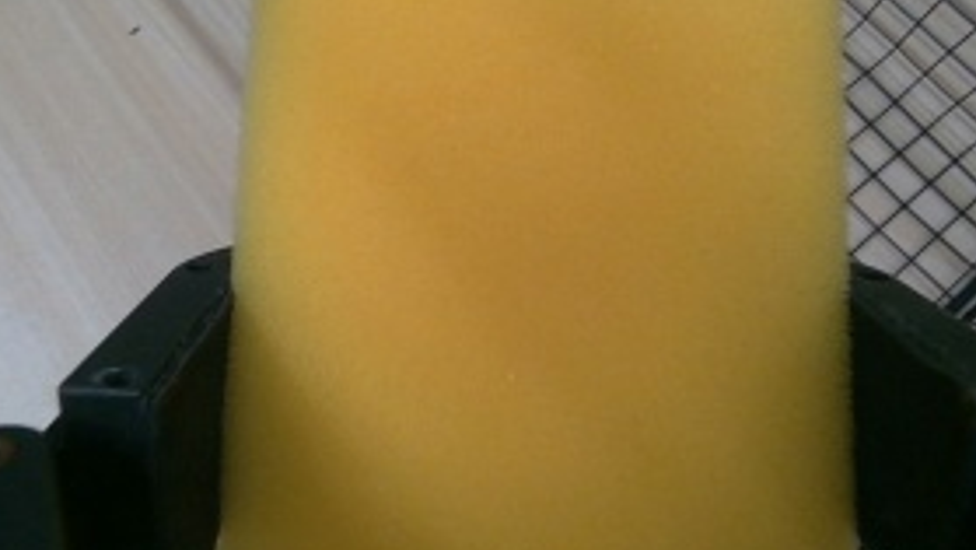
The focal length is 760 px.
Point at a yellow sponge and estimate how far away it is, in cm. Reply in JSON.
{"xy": [536, 250], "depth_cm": 7.8}
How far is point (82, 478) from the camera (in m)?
0.064
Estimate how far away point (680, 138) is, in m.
0.079
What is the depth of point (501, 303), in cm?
7.8
